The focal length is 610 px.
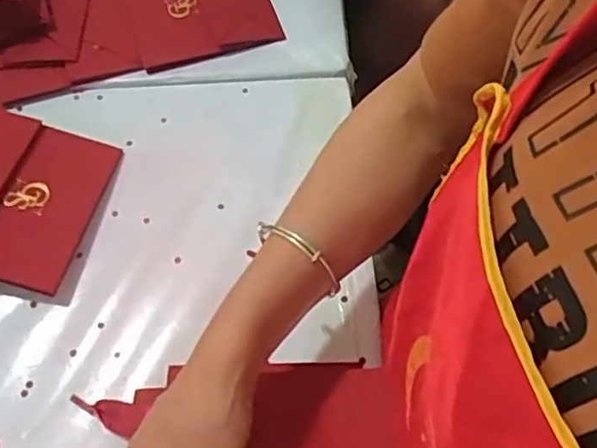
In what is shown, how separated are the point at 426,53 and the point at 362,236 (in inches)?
4.33

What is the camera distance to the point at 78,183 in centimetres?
51.8

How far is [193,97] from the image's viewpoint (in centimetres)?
57.0

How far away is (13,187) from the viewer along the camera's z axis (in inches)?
19.53

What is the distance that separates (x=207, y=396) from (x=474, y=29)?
231mm

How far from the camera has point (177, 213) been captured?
51.8 centimetres

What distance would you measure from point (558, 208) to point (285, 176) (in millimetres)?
368

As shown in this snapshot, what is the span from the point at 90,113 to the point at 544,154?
1.538 ft

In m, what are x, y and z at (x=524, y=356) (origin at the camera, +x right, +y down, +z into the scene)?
(0.067, 0.038, 0.184)

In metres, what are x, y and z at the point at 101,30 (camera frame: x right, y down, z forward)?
(-0.191, -0.191, 0.582)

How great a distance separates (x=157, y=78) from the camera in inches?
22.58

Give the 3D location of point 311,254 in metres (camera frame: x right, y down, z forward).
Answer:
(0.008, 0.015, 0.345)

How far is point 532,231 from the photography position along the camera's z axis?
0.612 ft

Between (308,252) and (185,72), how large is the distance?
11.88 inches

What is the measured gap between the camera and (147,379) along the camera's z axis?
45.4 centimetres

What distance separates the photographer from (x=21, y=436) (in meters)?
0.446

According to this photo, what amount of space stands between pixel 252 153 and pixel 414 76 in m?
0.225

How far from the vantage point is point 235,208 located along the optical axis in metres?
0.520
